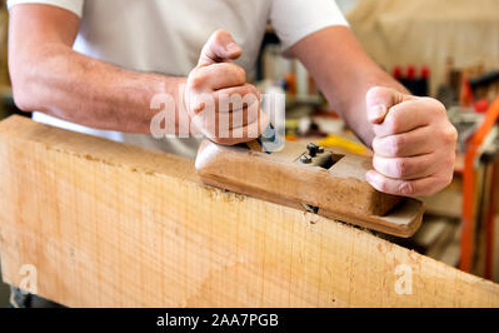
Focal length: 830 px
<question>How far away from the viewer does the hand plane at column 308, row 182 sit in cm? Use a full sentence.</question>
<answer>The distance from the camera to the hand plane at column 308, row 182 comes out to 78.4 cm.</answer>
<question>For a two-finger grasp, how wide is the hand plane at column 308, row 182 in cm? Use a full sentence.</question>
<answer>The width of the hand plane at column 308, row 182 is 6.1 cm.</answer>
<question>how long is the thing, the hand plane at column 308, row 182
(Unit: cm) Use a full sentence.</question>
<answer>Physically, the hand plane at column 308, row 182 is about 22.0 cm in length.</answer>
